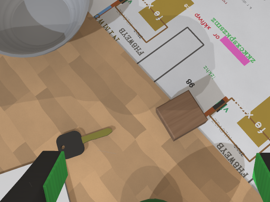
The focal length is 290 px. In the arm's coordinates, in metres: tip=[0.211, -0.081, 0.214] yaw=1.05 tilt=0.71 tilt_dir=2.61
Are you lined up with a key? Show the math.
Key: at (77, 142)
Where the gripper would land if it went straight down: (156, 173)
Offset right in the image: about -0.077 m
Offset up in the image: about 0.030 m
Image right, in the arm's axes = (cos(yaw), sin(yaw)) = (cos(1.05), sin(1.05)) = (0.498, 0.867)
Image up, in the arm's axes = (-sin(yaw), cos(yaw)) = (-0.867, 0.498)
Move = offset right * image right + offset up * image up = -0.077 * (0.498, 0.867) + 0.030 * (-0.867, 0.498) = (-0.064, -0.052) m
New position = tip + move = (0.211, -0.081) + (-0.064, -0.052) = (0.147, -0.133) m
Distance to move = sqrt((-0.064)^2 + (-0.052)^2) = 0.082 m
Lined up (within 0.02 m)? 0.082 >= 0.02, so no
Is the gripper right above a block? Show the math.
Block: at (181, 115)
Where the gripper would land if it went straight down: (156, 173)
Offset right in the image: about 0.022 m
Offset up in the image: about 0.053 m
Image right, in the arm's axes = (cos(yaw), sin(yaw)) = (cos(1.05), sin(1.05)) = (0.498, 0.867)
Image up, in the arm's axes = (-sin(yaw), cos(yaw)) = (-0.867, 0.498)
Move = offset right * image right + offset up * image up = 0.022 * (0.498, 0.867) + 0.053 * (-0.867, 0.498) = (-0.035, 0.045) m
New position = tip + move = (0.211, -0.081) + (-0.035, 0.045) = (0.176, -0.036) m
Distance to move = sqrt((-0.035)^2 + 0.045^2) = 0.057 m
Lined up (within 0.02 m)? 0.057 >= 0.02, so no
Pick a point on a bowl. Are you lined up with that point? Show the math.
Bowl: at (27, 24)
Where the gripper would land if it went straight down: (156, 173)
Offset right in the image: about -0.143 m
Offset up in the image: about 0.158 m
Image right, in the arm's axes = (cos(yaw), sin(yaw)) = (cos(1.05), sin(1.05)) = (0.498, 0.867)
Image up, in the arm's axes = (-sin(yaw), cos(yaw)) = (-0.867, 0.498)
Move = offset right * image right + offset up * image up = -0.143 * (0.498, 0.867) + 0.158 * (-0.867, 0.498) = (-0.208, -0.045) m
New position = tip + move = (0.211, -0.081) + (-0.208, -0.045) = (0.003, -0.126) m
Distance to move = sqrt((-0.208)^2 + (-0.045)^2) = 0.213 m
Lined up (within 0.02 m)? 0.213 >= 0.02, so no
